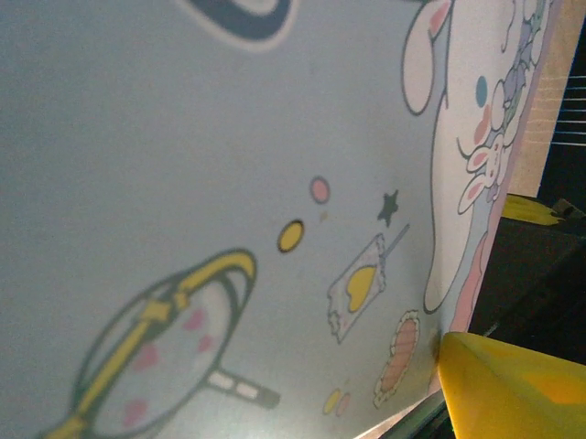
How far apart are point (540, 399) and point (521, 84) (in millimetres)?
74

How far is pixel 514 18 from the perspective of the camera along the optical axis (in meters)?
0.077

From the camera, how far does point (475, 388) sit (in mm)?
75

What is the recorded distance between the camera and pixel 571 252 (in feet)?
0.414

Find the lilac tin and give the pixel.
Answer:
(184, 137)

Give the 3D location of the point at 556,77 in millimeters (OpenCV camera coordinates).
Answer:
(360, -194, 482)

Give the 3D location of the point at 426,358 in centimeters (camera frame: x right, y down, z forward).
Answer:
(3.3, 3.5, 8.8)

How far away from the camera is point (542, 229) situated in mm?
128

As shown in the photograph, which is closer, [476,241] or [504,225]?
[476,241]

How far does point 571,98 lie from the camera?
0.596 m

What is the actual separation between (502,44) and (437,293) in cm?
5.7

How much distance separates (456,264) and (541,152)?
547 mm

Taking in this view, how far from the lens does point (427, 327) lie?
0.084 meters

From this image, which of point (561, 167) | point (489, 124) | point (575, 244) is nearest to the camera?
point (489, 124)

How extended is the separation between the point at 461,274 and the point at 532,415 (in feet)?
0.127

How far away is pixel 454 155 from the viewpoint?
7.3cm

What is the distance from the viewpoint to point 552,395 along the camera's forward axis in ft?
0.219
